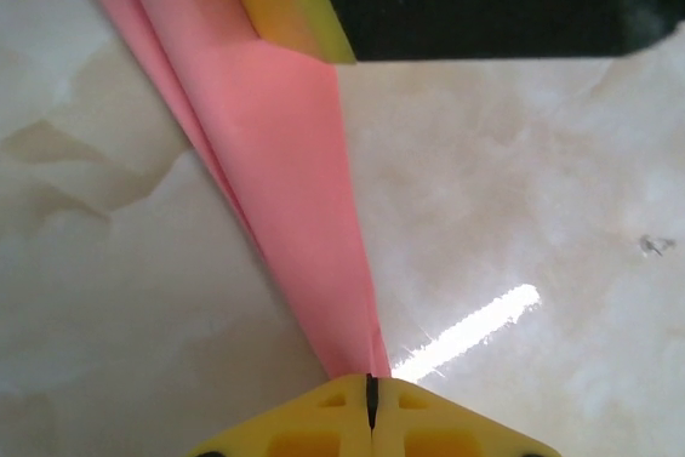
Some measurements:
Estimate the left/right move needed to align the gripper with the paper at <294, 177>. [metres]
Answer:
0.015 m left.
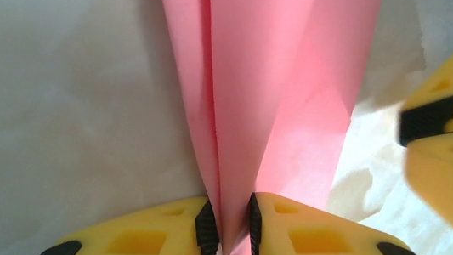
Estimate the left/right move needed to align the gripper with the folded layers at <273, 31>. [metres]
Answer:
0.011 m right.
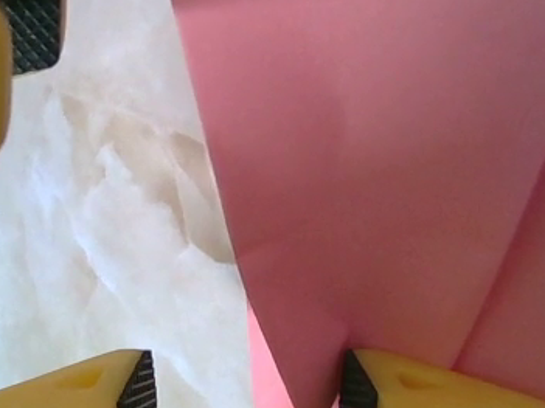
Estimate the left/right move needed to align the gripper with the paper at <480, 50>. [metres]
Answer:
0.028 m right.
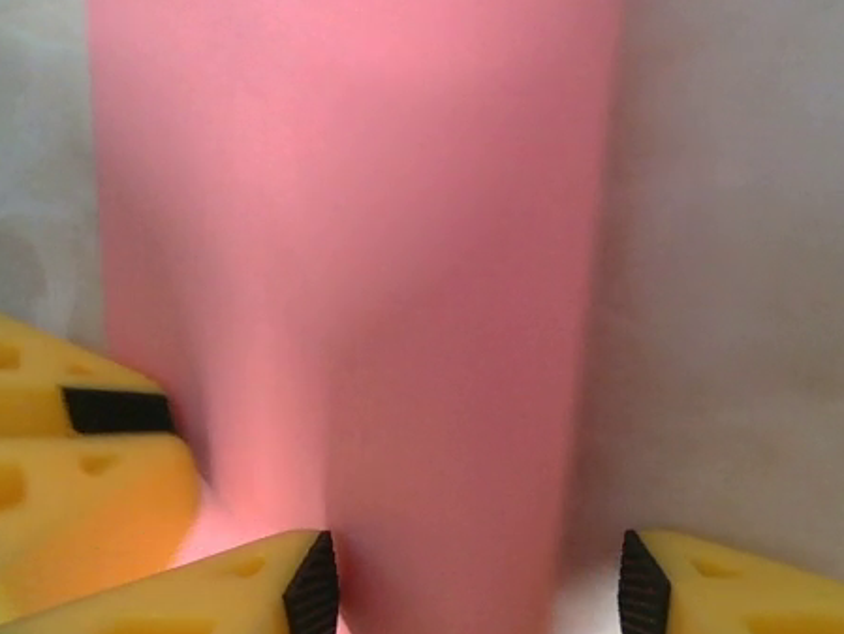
Estimate the left/right move needed to align the gripper with the paper at <363, 166>. [metres]
Answer:
0.016 m left.
